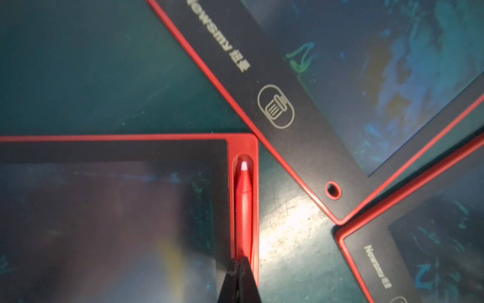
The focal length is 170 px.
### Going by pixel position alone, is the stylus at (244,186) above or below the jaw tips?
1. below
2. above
2. above

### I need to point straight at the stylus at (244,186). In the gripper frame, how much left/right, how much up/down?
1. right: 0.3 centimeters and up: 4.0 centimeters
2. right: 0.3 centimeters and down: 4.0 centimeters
1. right: 0.3 centimeters and up: 4.0 centimeters

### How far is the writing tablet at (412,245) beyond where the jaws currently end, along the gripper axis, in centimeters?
0.9 centimeters

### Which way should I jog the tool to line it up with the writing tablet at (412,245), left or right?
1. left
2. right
2. right

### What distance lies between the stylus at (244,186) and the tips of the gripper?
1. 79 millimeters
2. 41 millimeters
2. 41 millimeters

